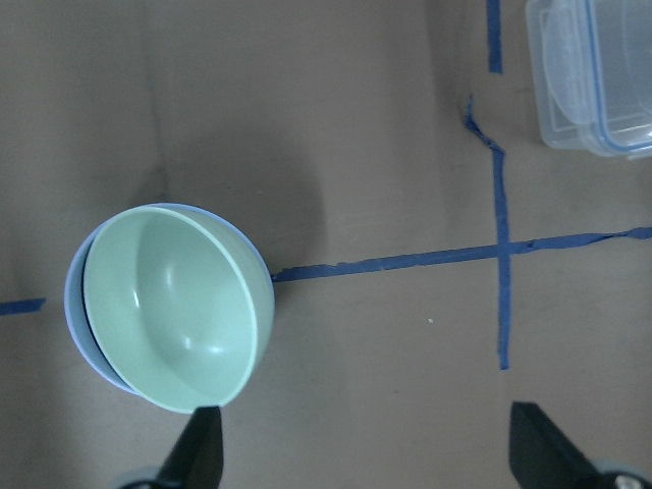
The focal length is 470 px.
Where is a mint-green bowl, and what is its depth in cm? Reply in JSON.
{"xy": [179, 292], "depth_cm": 35.3}
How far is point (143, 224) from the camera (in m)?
0.311
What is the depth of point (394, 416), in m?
0.392
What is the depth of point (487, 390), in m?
0.393
